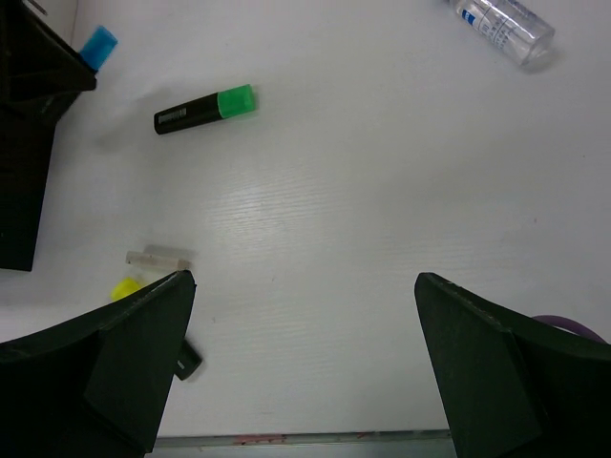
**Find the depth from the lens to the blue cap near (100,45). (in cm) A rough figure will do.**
Estimated at 32 centimeters.

